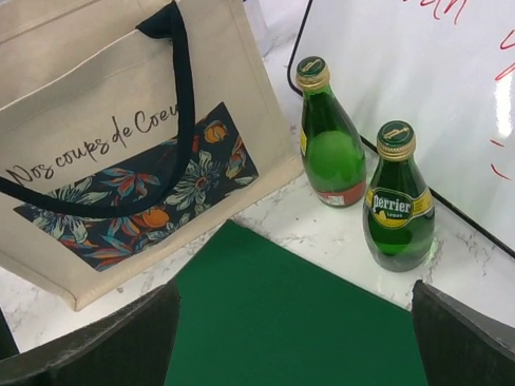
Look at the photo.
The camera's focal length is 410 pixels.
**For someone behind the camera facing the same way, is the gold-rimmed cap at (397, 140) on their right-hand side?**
Yes.

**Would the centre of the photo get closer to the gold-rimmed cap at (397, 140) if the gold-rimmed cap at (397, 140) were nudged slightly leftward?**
Yes.

